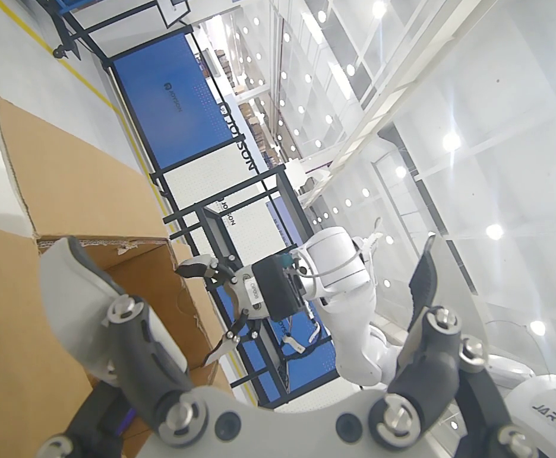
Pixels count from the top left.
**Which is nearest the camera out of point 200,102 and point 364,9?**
point 200,102

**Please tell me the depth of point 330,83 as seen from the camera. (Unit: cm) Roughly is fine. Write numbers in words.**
five hundred forty-nine centimetres

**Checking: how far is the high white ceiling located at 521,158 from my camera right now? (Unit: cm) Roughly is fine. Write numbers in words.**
three hundred eighty-two centimetres

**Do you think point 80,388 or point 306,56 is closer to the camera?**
point 80,388

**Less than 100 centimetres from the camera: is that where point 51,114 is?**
nope

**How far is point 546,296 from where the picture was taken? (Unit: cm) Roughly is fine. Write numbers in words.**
four hundred nineteen centimetres

